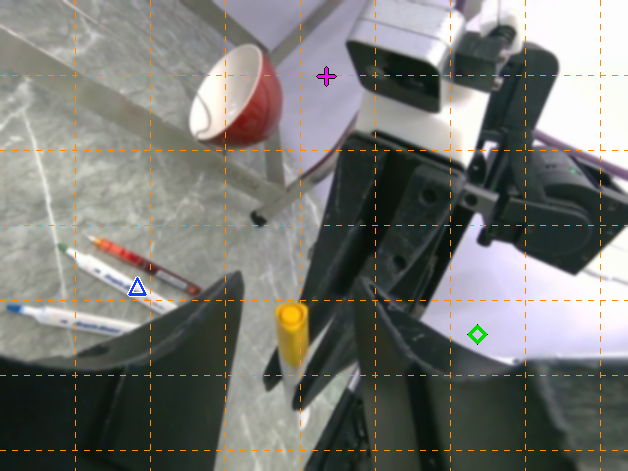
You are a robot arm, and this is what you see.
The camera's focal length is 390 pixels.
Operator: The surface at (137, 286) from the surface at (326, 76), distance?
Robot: Close to 18.8 in.
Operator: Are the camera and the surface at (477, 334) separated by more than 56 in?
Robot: No.
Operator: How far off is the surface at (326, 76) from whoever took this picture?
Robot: 25.1 in or so.
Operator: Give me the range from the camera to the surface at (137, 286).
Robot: That's 12.4 in.
